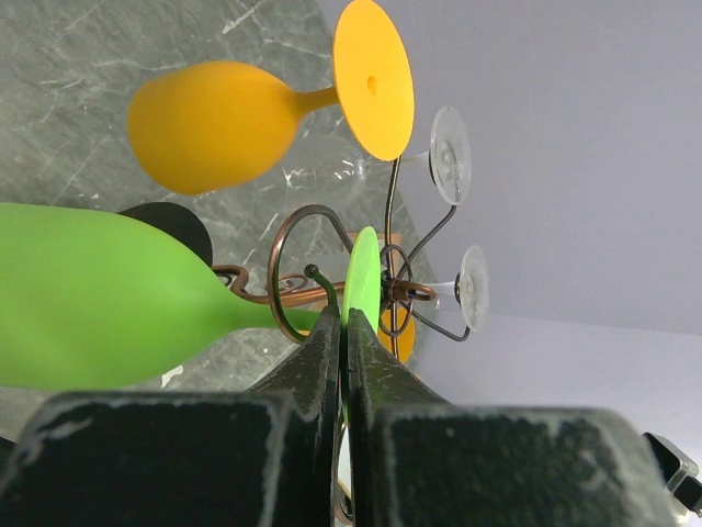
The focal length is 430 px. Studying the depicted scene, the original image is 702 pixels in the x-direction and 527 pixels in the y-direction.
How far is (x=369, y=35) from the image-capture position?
209mm

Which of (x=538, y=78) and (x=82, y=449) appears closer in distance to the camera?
(x=82, y=449)

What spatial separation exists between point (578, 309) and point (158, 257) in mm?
1020

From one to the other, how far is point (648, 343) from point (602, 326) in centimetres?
9.6

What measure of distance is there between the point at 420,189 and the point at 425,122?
169 mm

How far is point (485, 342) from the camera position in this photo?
1.087m

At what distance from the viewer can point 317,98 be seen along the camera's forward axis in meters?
0.239

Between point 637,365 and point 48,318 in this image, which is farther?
point 637,365

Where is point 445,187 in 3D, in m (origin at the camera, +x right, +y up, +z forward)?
(0.069, 0.057, 0.311)

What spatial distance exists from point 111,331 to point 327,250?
0.584 meters

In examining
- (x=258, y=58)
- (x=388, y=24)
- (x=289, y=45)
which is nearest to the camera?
(x=388, y=24)

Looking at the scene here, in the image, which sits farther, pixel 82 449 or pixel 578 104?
pixel 578 104

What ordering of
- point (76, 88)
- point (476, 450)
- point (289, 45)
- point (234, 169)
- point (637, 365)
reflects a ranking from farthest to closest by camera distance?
point (637, 365), point (289, 45), point (76, 88), point (234, 169), point (476, 450)

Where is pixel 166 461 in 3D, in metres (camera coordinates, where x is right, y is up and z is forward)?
(-0.014, -0.014, 0.031)

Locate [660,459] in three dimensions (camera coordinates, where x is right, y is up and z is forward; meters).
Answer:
(0.273, -0.169, 0.373)

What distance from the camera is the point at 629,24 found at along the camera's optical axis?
0.545 meters

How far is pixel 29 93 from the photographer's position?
369 mm

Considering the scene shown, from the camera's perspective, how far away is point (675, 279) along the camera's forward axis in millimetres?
809

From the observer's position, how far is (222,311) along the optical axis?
0.176 meters

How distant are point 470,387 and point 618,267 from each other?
0.417 metres

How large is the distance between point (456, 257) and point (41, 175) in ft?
2.787

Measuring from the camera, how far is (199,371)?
0.526m

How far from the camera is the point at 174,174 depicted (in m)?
0.280
